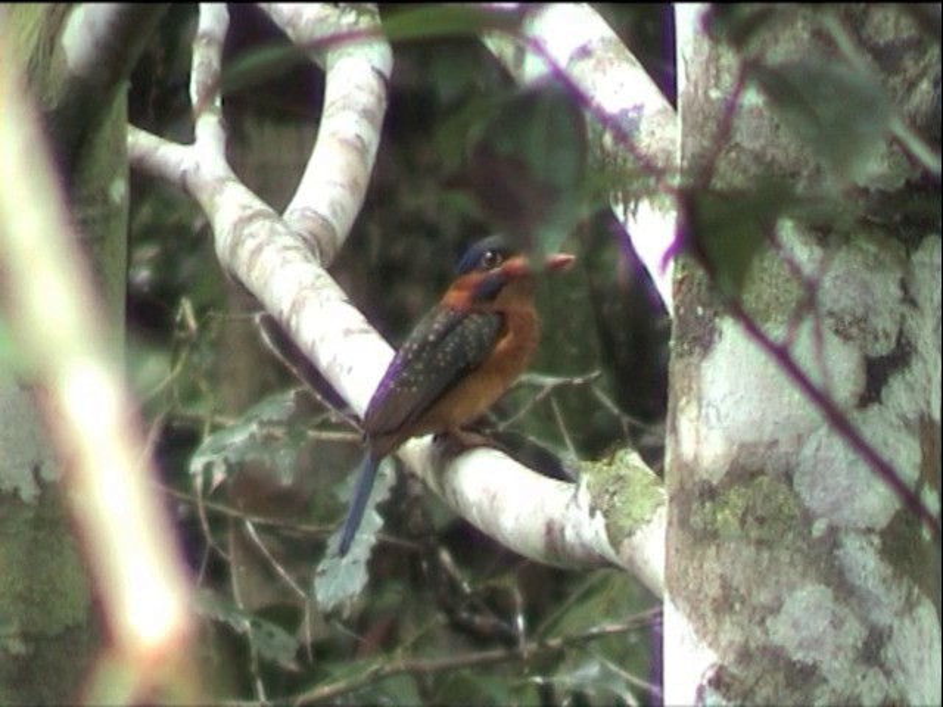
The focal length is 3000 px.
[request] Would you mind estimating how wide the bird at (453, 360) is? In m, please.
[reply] 0.051
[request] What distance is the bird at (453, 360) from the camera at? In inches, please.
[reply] 56.1
